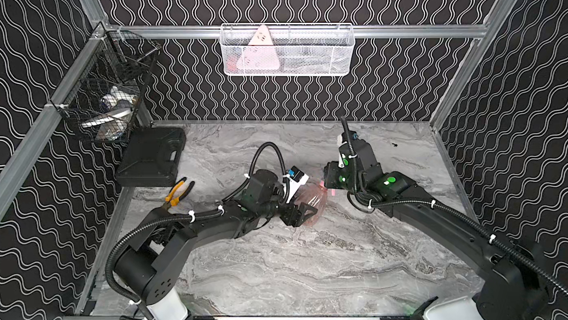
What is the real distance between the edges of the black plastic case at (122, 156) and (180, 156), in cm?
19.4
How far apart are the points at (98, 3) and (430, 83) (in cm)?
113.4
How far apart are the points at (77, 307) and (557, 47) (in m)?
1.407
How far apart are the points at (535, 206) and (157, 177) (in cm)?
107.5
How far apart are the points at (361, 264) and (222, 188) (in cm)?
50.2
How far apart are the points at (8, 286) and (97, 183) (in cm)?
36.4
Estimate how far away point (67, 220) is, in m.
0.797
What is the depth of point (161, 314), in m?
0.571
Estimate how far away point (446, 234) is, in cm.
49.6
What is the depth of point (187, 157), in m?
1.122
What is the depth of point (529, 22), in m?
0.803
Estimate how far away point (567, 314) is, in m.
0.685
